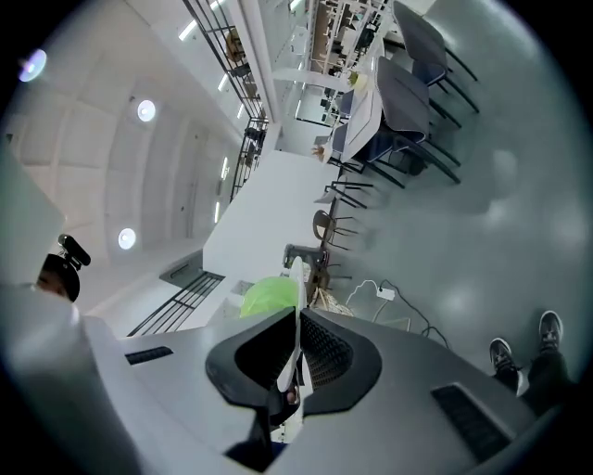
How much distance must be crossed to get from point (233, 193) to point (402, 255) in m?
5.696

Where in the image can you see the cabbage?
[271, 295]

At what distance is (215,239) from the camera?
3.783m

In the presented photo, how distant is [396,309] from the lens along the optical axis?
0.999m

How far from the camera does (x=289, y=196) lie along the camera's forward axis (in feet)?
11.704

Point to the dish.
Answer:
(286, 373)

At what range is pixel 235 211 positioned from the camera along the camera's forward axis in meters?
3.634

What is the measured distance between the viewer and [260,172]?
3468mm

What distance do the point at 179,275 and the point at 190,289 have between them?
254.6 cm

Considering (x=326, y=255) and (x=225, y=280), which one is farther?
(x=225, y=280)

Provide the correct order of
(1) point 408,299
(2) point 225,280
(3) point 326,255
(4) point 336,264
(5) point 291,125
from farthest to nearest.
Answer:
(5) point 291,125 → (2) point 225,280 → (3) point 326,255 → (4) point 336,264 → (1) point 408,299

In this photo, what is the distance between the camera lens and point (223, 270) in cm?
401.2

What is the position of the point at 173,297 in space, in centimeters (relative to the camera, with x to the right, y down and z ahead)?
(-320.1, 147.5, 274.5)

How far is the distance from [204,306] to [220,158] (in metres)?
7.423

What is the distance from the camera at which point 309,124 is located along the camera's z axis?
529.4cm

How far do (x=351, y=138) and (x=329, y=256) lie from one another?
2627 millimetres

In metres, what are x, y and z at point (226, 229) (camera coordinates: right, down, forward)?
(-2.039, -0.299, 3.731)

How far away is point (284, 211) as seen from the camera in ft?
11.943

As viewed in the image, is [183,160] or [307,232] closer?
[307,232]
